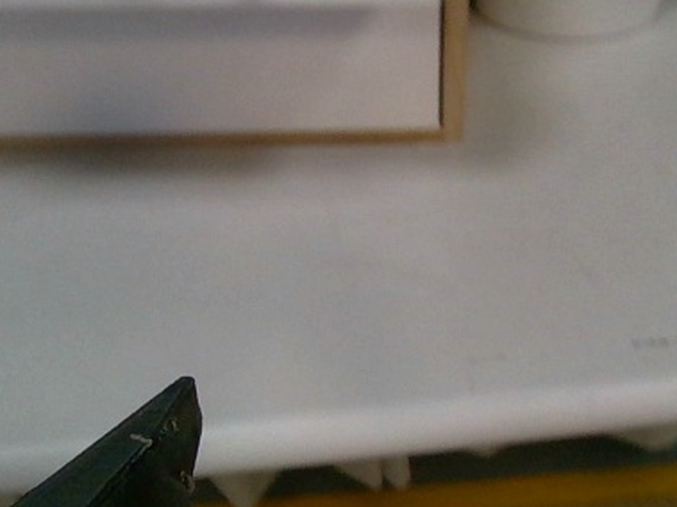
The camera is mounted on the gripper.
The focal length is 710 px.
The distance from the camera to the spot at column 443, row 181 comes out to 36.2 centimeters.
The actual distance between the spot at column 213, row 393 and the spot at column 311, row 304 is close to 5.6 centimeters.
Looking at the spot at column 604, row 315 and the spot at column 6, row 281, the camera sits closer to the spot at column 604, row 315.
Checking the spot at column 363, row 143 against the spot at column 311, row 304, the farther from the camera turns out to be the spot at column 363, row 143.
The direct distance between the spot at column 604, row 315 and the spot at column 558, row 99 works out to 18.7 centimeters.
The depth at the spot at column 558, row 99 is 42.2 centimeters.
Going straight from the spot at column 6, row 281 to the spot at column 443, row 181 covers 20.9 centimeters.
